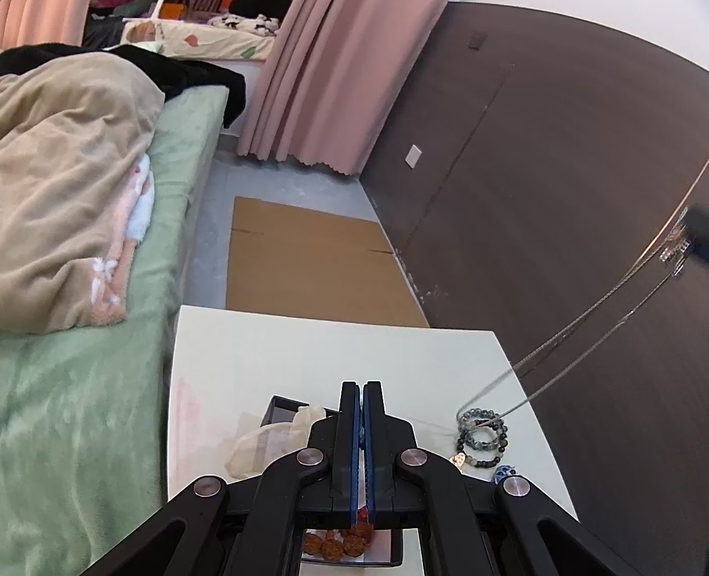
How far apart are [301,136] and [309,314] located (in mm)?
1002

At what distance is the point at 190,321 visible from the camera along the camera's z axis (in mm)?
301

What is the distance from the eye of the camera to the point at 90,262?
25.1cm

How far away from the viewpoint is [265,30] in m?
1.155

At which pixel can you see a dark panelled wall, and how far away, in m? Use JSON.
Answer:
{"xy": [570, 174], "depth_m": 0.688}

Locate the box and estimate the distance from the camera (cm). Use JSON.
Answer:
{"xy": [280, 407], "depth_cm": 22.9}

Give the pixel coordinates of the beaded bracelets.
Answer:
[482, 437]

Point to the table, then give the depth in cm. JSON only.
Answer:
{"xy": [301, 356], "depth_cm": 32.9}

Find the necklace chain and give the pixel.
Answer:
(570, 340)

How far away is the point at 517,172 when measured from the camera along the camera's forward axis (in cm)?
85.5

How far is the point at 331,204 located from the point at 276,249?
0.491 metres

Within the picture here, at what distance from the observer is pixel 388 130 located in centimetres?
158.3

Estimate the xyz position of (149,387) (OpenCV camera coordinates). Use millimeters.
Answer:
(-183, 86, 243)

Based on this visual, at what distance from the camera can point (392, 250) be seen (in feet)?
4.682

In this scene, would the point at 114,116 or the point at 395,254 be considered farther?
the point at 395,254

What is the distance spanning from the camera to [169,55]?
1053 mm

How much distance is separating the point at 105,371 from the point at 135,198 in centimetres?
25.8

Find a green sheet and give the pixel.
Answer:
(34, 415)

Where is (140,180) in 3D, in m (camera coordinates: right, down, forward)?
(-0.320, -0.165, 0.401)

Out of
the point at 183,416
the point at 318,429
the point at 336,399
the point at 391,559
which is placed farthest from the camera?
the point at 336,399

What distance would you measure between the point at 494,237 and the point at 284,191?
951mm

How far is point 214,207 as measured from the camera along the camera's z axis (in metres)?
1.184

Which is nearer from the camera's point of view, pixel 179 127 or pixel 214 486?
pixel 214 486
